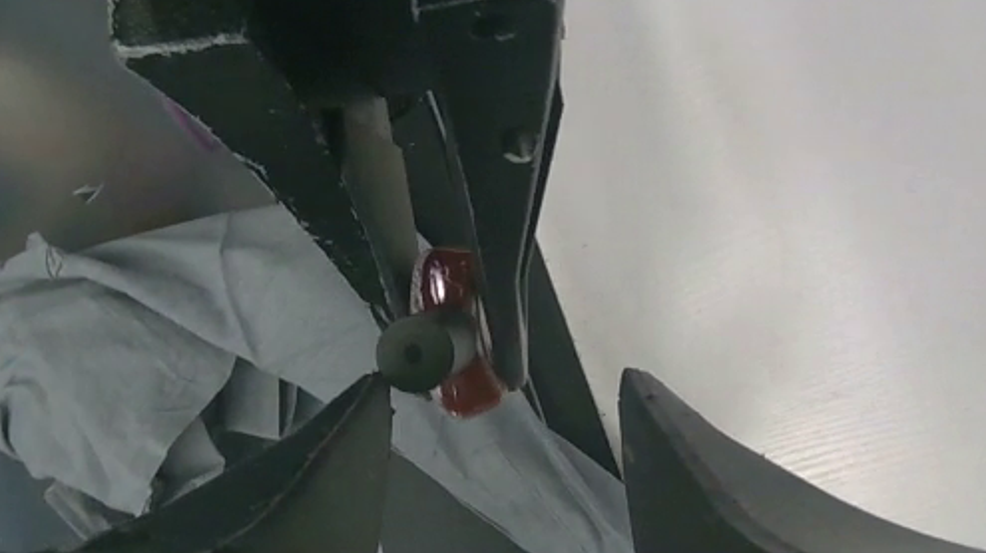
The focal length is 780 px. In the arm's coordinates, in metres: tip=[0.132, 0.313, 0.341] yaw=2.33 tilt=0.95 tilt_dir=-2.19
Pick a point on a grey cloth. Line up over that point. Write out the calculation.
Grey cloth: at (82, 359)
Where the gripper would land: (658, 351)
Offset right in the picture ≈ -0.329 m
Offset up in the picture ≈ -0.004 m
Picture right, in the arm's axes = (cos(yaw), sin(yaw)) = (cos(2.33), sin(2.33)) = (-0.688, 0.725)
Picture up, in the arm's axes = (-sin(yaw), cos(yaw)) = (-0.725, -0.688)
Move = offset right × picture right + offset up × picture up = -0.329 × (-0.688, 0.725) + (-0.004) × (-0.725, -0.688) = (0.229, -0.236) m
Target = tip + move = (0.132, 0.313) + (0.229, -0.236) = (0.361, 0.077) m
Distance to move = √(0.229² + (-0.236)²) = 0.329 m
Lined up before moving (within 0.02 m)? 0.329 ≥ 0.02, so no
